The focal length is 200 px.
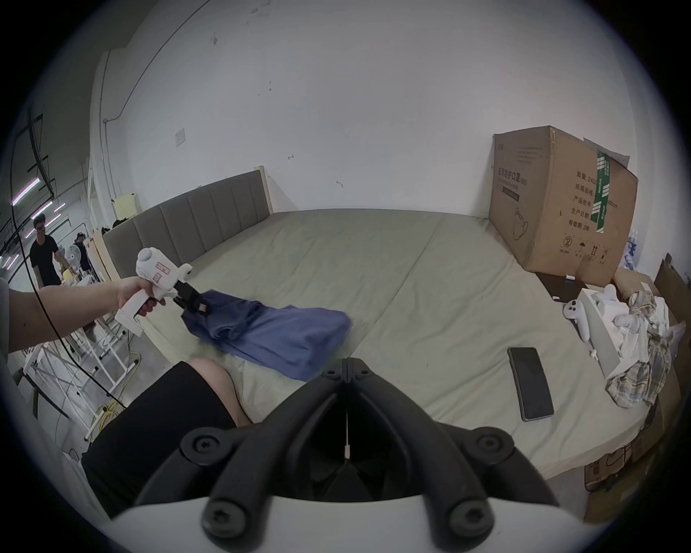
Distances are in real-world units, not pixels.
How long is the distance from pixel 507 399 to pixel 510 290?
0.342 meters

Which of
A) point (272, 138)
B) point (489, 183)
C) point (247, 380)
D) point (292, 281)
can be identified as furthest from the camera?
point (272, 138)

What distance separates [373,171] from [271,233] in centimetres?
68.3

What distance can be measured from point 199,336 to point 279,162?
4.187ft

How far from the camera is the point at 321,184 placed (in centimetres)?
125.2

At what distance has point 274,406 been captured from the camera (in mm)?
289

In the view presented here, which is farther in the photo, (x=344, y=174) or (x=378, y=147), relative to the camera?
(x=344, y=174)

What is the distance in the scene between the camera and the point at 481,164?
84.9 cm

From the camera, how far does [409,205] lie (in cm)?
113.4

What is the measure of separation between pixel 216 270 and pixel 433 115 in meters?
1.310

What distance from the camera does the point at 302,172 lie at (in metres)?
1.243

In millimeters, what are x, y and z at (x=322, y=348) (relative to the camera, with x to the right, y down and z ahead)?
(-40, 124, 341)

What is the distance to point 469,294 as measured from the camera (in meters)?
0.470

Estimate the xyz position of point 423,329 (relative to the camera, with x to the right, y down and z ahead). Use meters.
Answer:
(0.165, 0.110, 0.402)

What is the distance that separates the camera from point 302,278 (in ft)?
2.025

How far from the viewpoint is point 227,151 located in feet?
4.239

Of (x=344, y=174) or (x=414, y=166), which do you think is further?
(x=344, y=174)

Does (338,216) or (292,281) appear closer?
(292,281)

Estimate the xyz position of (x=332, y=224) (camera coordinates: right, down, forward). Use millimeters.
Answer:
(-68, -265, 1019)

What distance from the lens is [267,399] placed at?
0.302 m

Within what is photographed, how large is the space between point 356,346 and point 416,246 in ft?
1.578

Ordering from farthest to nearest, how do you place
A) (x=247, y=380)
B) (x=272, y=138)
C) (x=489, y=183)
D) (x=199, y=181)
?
(x=199, y=181) → (x=272, y=138) → (x=489, y=183) → (x=247, y=380)

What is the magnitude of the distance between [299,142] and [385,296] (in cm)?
118.2
